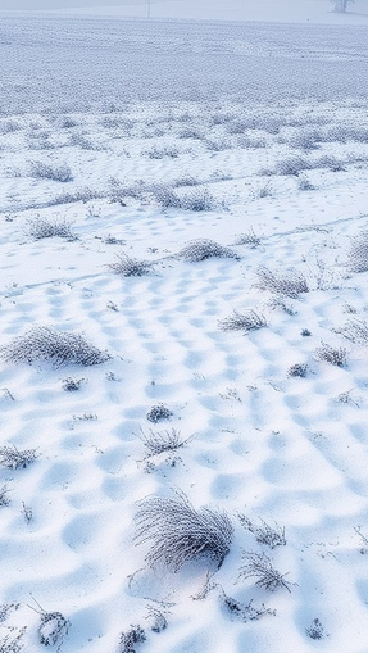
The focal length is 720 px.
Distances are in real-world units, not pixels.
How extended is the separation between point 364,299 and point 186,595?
4.76 meters

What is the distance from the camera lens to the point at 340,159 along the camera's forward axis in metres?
17.4

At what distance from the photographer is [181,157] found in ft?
56.5

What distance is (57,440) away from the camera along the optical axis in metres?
5.16

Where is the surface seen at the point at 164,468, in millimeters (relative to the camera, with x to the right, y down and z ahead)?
(-136, 896, 4914)

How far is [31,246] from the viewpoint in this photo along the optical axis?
968cm

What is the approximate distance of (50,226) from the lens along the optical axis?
1012cm

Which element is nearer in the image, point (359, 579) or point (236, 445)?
point (359, 579)

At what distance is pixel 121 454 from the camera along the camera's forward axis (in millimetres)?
5054

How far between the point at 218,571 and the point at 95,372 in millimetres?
2438

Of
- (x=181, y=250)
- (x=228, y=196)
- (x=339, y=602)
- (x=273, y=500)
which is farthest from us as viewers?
(x=228, y=196)

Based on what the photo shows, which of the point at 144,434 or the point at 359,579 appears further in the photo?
the point at 144,434

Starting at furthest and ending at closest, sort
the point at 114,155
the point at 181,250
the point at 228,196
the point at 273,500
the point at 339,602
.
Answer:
the point at 114,155 > the point at 228,196 > the point at 181,250 > the point at 273,500 > the point at 339,602

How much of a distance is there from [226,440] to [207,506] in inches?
33.9

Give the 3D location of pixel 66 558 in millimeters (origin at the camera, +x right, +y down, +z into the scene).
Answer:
(-652, 1237, 4163)

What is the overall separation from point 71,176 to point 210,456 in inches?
406

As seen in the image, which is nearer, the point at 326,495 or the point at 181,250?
the point at 326,495

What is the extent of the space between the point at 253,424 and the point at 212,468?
0.68 metres

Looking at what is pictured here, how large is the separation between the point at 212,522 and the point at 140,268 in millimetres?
4929

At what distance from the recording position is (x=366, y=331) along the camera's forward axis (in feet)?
22.3

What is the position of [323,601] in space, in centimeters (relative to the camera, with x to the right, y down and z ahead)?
(67, 132, 395)

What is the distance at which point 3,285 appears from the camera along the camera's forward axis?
818 cm

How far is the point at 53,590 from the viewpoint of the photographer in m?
3.94
